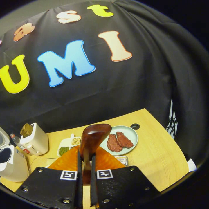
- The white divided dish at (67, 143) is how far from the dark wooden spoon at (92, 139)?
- roughly 49.6 centimetres
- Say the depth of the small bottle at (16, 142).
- I'd say 31.5 centimetres.
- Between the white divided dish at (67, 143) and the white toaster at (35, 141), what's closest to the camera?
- The white toaster sits closer.
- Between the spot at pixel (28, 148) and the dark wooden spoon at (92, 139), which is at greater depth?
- The spot at pixel (28, 148), by depth.
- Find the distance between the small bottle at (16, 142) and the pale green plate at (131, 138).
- Close to 65.7 centimetres.
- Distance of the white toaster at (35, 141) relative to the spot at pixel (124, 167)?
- Best guess: 52.0 centimetres.
